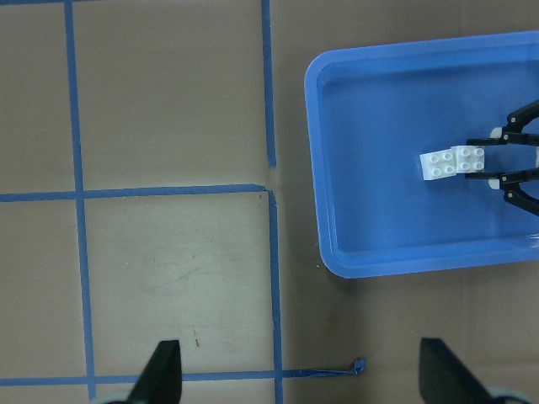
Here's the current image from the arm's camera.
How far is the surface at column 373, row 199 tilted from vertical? 90 deg
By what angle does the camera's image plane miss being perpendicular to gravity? 3 deg
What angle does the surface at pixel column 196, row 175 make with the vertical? 90 deg
